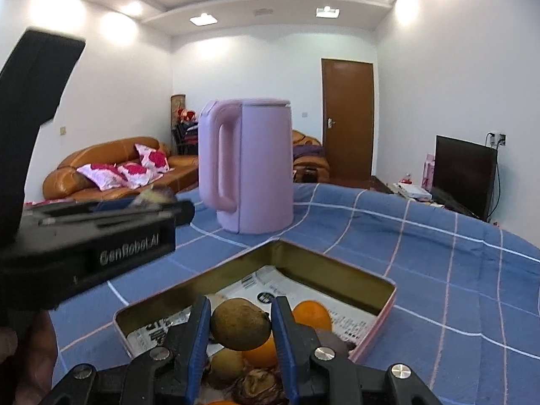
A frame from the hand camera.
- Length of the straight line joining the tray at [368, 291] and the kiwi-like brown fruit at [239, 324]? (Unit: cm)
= 17.0
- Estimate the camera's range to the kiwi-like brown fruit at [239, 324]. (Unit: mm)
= 108
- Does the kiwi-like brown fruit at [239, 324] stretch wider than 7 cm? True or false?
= false
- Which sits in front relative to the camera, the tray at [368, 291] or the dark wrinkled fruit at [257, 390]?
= dark wrinkled fruit
